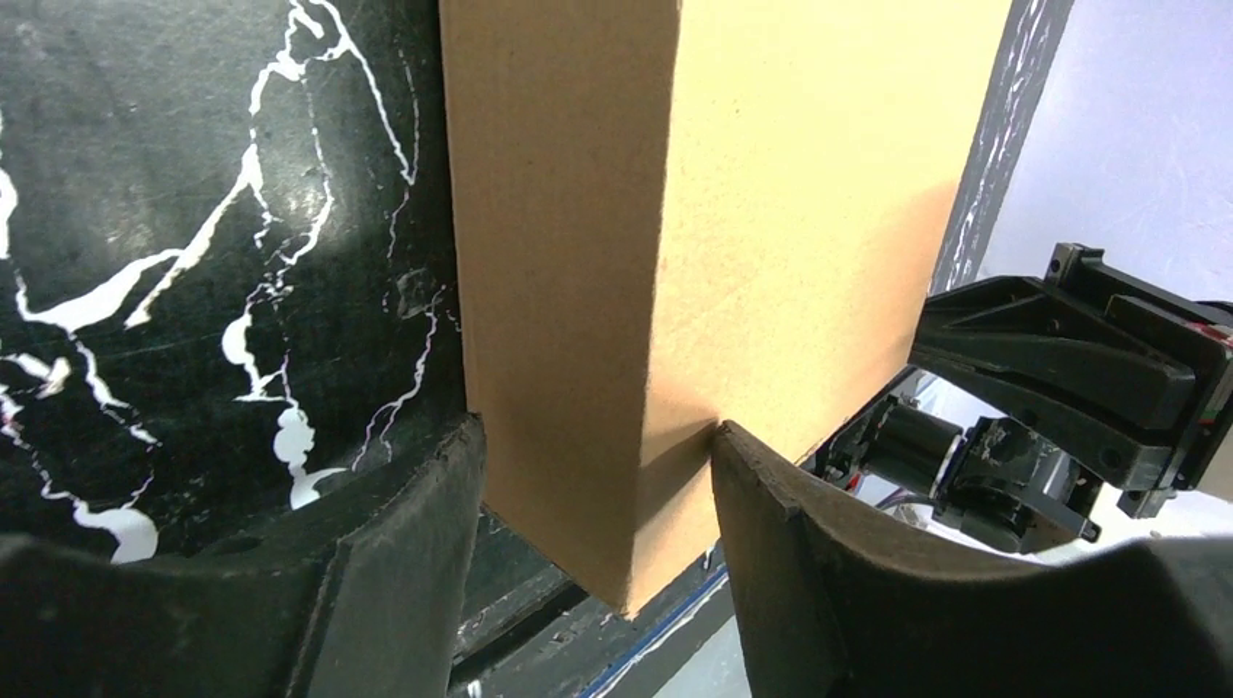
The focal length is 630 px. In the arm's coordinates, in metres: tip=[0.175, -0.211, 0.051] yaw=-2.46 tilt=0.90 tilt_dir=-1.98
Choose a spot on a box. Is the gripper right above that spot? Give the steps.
Box: at (708, 149)
Where the gripper would land: (595, 429)
Gap right in the image: about 0.004 m
Gap up in the image: about 0.068 m
Image right, in the arm's axes = (cos(yaw), sin(yaw)) = (cos(-2.46), sin(-2.46)) = (-0.777, -0.630)
Image up, in the arm's axes = (-sin(yaw), cos(yaw)) = (0.630, -0.777)
Move = gap right * image right + gap up * image up = 0.004 * (-0.777, -0.630) + 0.068 * (0.630, -0.777) = (0.040, -0.055) m
Target = tip + move = (0.175, -0.211) + (0.040, -0.055) = (0.215, -0.266) m
Distance to move = sqrt(0.040^2 + (-0.055)^2) = 0.068 m
Lined up (within 0.02 m)? 0.068 >= 0.02, so no
